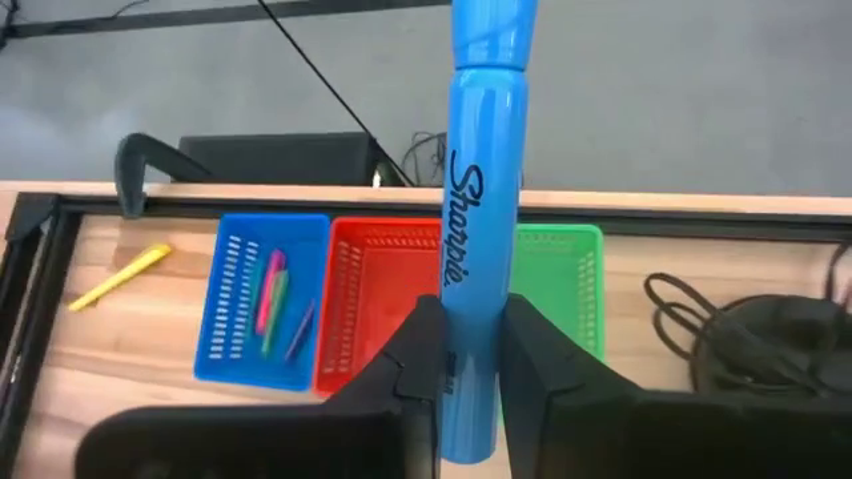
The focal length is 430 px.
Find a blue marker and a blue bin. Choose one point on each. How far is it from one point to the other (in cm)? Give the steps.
Blue marker: at (482, 228), depth ≈ 9.5 cm
Blue bin: at (268, 300), depth ≈ 43.5 cm
Difference across the image ≈ 18.0 cm
Depth difference = 43.5 - 9.5 = 34.0 cm
Total distance = sqrt(difference across the image^2 + depth difference^2) = sqrt(18.0^2 + 34.0^2) = 38.5 cm
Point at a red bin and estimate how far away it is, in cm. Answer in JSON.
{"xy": [388, 300], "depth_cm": 41.6}
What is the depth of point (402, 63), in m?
1.483
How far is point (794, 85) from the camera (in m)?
1.199
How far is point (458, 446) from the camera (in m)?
0.106
